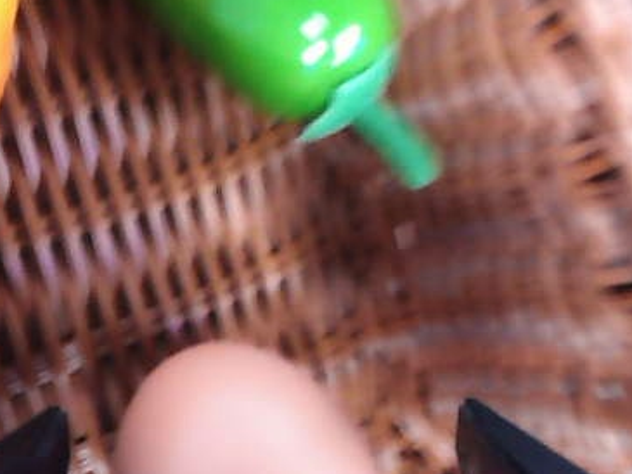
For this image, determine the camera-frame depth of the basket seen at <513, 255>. 13.8 centimeters.
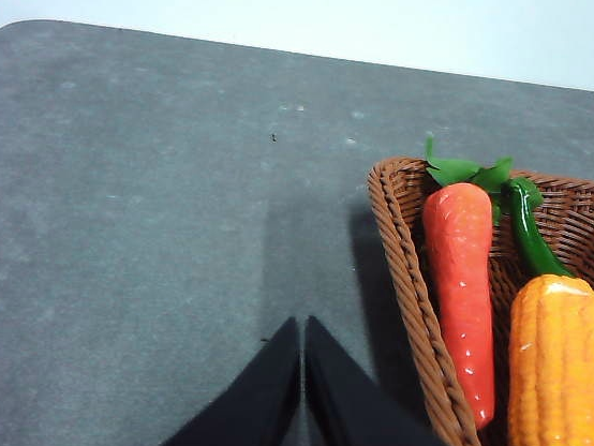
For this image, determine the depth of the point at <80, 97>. 49.2 centimeters.
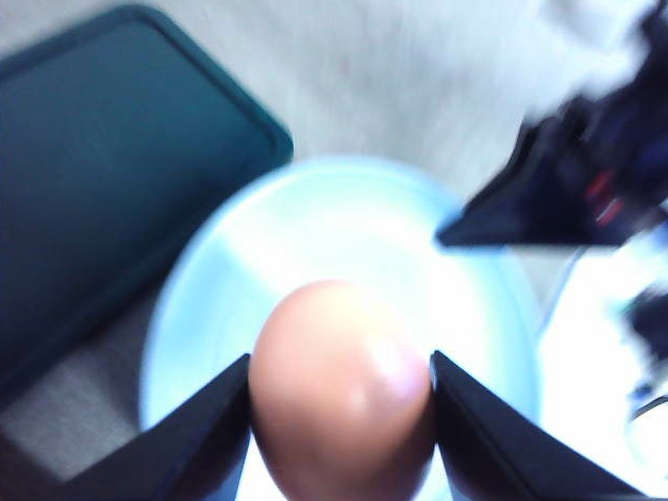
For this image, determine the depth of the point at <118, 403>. 25.1 centimeters.
